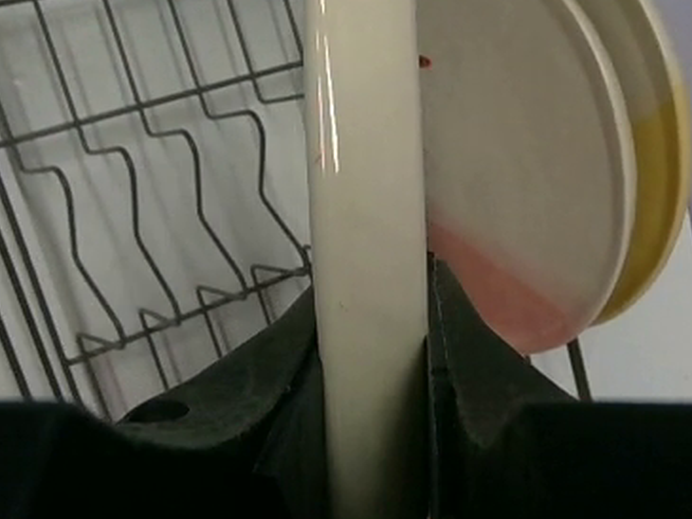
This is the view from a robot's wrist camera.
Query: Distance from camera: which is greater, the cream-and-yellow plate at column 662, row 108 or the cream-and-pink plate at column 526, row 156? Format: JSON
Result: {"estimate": "cream-and-pink plate"}
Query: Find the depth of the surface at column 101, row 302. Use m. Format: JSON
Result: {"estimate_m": 0.400}
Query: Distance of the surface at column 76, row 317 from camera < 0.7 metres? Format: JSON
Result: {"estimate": true}
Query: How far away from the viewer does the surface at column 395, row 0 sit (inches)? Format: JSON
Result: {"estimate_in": 4.0}
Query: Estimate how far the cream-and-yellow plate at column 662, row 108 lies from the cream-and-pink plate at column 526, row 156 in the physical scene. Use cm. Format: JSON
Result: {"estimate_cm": 6.2}
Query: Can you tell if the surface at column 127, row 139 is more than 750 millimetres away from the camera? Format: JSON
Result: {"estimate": false}
